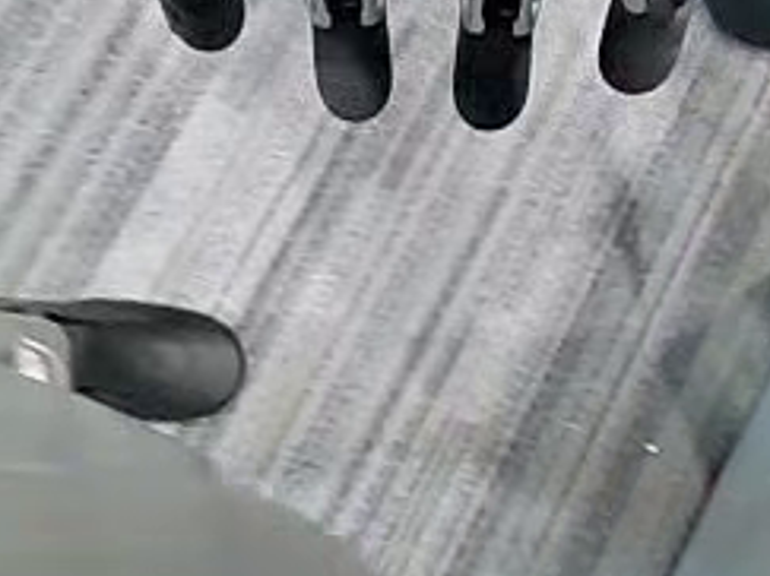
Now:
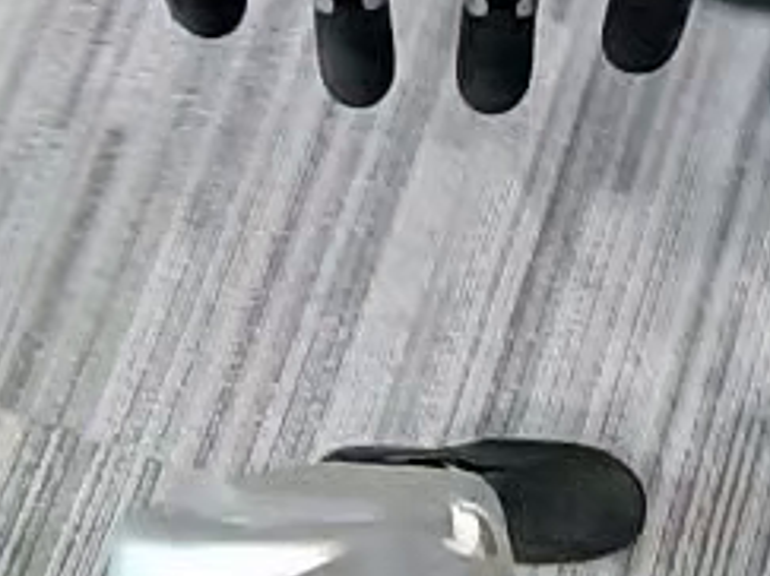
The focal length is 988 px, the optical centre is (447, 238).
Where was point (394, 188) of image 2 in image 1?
[164, 138]
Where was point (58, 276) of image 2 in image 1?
out of view
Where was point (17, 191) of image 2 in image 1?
out of view
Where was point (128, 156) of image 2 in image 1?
out of view
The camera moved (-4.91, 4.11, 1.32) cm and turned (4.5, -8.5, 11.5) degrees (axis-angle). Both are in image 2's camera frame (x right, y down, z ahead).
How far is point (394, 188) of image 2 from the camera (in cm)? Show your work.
Match in image 1: (164, 138)
Lens distortion: small
With the camera's turn undone = (164, 138) rotated by (-4.5, 8.5, -11.5) degrees = (311, 259)
Parallax in x = 311 - 394 = -83 px
Pixels from centre = 311 - 447 = -136 px
Depth = (focal length * move right - pixels from centre * move ahead) / parallax = (988 * (-4.91) - (-136) * 1.32) / (-83) = (-4851.08 - (-179.52)) / (-83) = -4671.56 / (-83) = 56.3 cm
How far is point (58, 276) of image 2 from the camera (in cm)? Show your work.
Match in image 1: out of view, so can't triangulate
Depth ~ 55.3 cm
